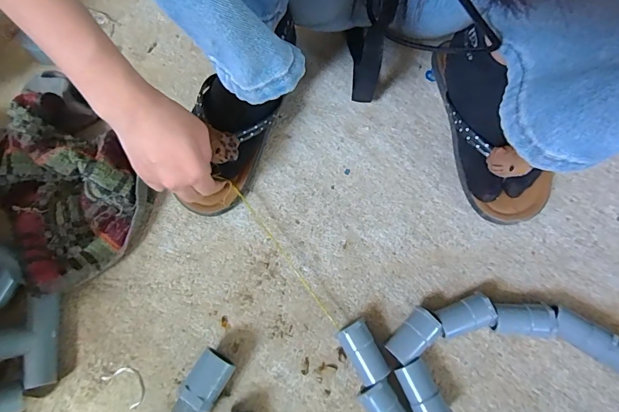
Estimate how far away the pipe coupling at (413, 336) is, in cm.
36.5
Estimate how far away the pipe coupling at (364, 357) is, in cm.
35.9
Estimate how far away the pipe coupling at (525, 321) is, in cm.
36.7
